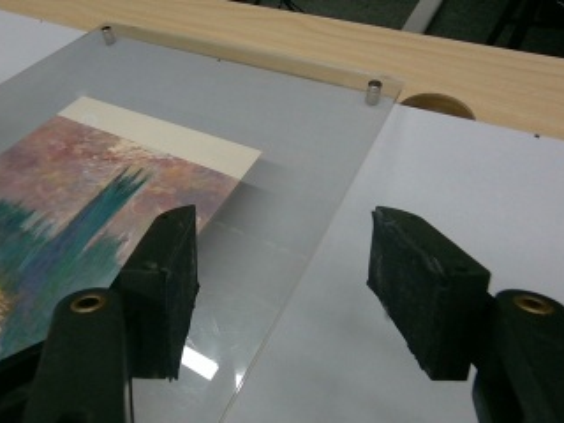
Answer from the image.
Q: Can you tell how far pixel column 275, row 59 is from the camera?
A: Somewhere near 280 mm.
Q: Can you tell how far pixel column 504, row 185 is from the camera?
A: Somewhere near 198 mm.
Q: Can you tell how far pixel column 78, row 281 is from the camera?
A: Somewhere near 144 mm.
